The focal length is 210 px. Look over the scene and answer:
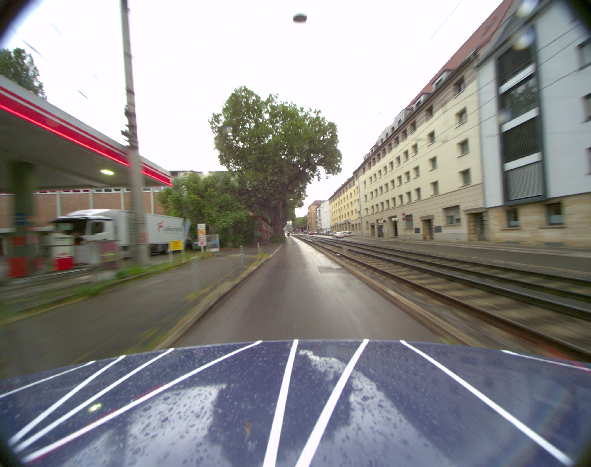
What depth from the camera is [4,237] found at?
25.2 meters

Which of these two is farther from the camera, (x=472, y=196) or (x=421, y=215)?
(x=421, y=215)

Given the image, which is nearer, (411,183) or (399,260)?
(399,260)

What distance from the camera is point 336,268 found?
973 cm

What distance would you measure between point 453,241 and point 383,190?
17.3 metres

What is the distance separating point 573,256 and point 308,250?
56.2ft

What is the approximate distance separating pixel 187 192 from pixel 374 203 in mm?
33208

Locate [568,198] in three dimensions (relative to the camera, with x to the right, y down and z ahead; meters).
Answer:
(17.02, -2.36, 13.01)

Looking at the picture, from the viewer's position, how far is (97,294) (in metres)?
5.53

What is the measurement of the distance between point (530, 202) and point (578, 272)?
9515 millimetres

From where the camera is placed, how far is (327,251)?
19307 mm

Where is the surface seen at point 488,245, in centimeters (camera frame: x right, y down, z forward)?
(1656, 85, 1789)

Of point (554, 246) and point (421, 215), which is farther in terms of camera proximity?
point (421, 215)

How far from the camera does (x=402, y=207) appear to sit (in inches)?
1233

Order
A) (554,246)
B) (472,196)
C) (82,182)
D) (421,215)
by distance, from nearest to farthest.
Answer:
1. (82,182)
2. (554,246)
3. (472,196)
4. (421,215)

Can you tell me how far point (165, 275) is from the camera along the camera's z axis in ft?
28.2

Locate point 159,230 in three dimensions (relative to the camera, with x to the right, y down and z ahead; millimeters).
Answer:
(-11941, -491, 18062)

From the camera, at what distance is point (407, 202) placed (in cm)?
3014

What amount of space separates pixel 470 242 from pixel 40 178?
30721 millimetres

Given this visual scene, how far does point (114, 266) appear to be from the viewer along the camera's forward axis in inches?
270

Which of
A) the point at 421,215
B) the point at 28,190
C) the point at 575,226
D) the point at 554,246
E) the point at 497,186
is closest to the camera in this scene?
the point at 28,190

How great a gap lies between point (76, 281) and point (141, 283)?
340cm

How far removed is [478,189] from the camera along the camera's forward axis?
61.8 feet
